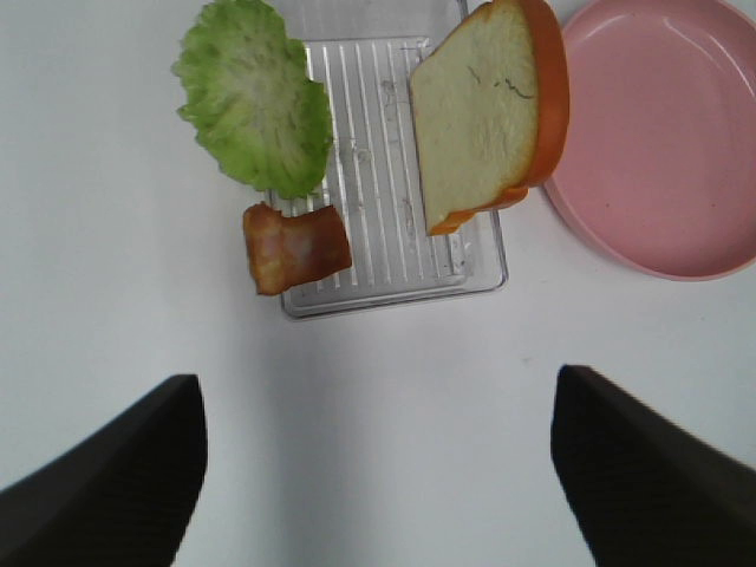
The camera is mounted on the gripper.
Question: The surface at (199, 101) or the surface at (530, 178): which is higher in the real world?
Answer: The surface at (530, 178)

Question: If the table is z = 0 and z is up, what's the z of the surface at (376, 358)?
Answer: 0 mm

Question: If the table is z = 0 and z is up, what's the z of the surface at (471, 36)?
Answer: 87 mm

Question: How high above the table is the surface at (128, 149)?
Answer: 0 mm

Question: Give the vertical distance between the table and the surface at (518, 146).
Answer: 116 mm

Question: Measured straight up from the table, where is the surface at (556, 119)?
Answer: 134 mm

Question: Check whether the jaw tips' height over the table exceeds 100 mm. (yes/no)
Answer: Yes

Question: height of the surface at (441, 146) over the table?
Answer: 39 mm

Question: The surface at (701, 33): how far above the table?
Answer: 15 mm

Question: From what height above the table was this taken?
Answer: 366 mm

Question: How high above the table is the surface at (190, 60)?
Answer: 74 mm

